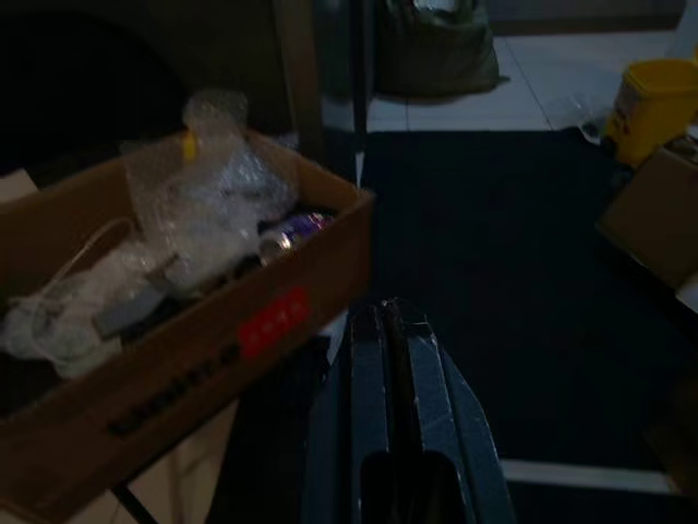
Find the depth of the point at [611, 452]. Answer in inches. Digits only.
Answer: 32.6
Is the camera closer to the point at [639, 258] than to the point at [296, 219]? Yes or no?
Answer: no
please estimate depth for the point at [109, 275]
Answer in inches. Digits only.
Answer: 21.4
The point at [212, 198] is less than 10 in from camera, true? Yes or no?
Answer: no
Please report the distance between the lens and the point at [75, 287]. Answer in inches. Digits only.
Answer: 23.2
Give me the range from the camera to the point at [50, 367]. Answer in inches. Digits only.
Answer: 22.1
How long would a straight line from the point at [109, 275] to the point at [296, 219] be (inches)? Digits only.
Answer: 9.4
